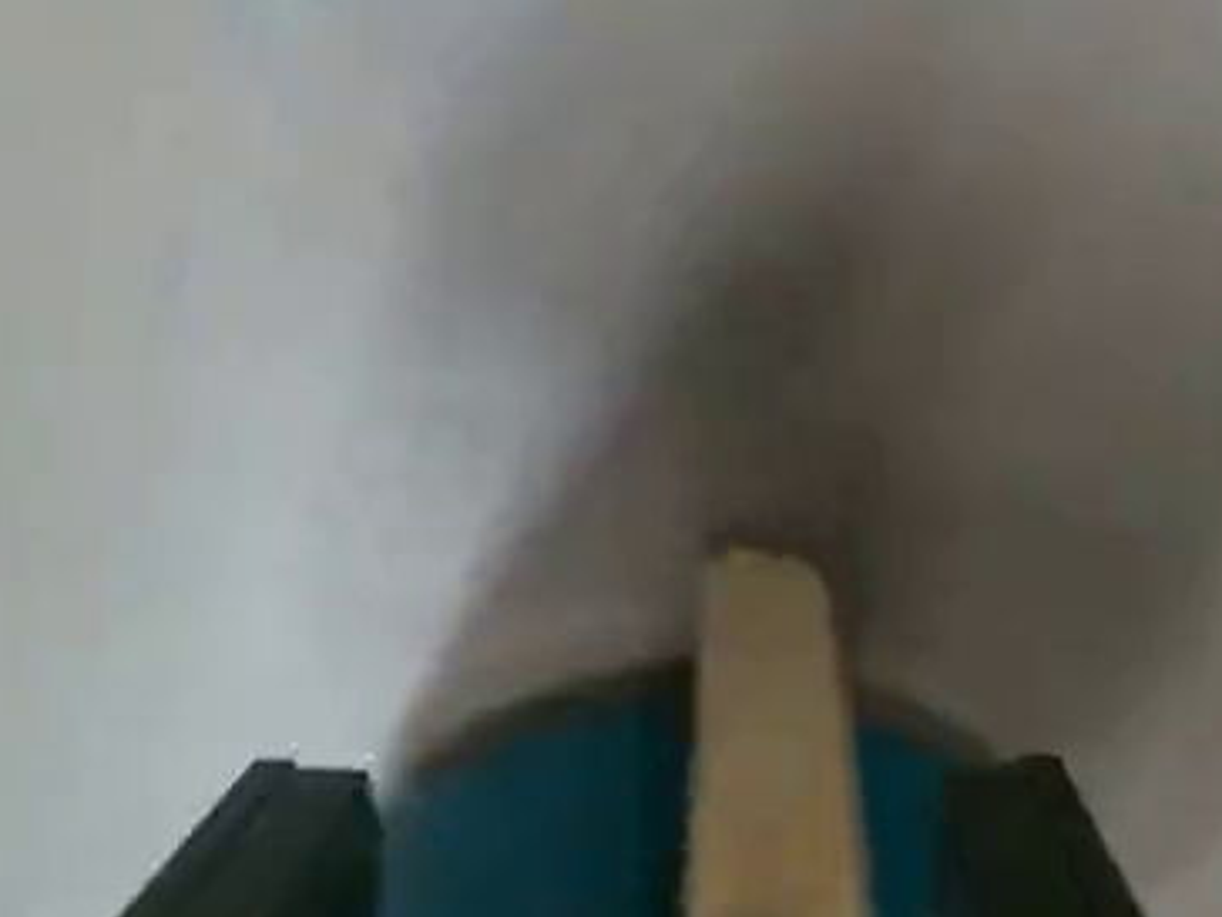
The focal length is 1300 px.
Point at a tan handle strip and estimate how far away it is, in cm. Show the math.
Location: (760, 787)
Edge pixels: (690, 785), (858, 791)
Size in the image = sqrt((858 - 690)^2 + (791 - 785)^2) = 168 px
Actual size: about 3.5 cm
Distance from the camera = focal length * actual size / size in the image = 1300 * 3.5 / 168 = 27.1 cm
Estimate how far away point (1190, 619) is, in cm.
36.1
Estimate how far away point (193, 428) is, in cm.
32.4
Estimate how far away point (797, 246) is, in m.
0.304
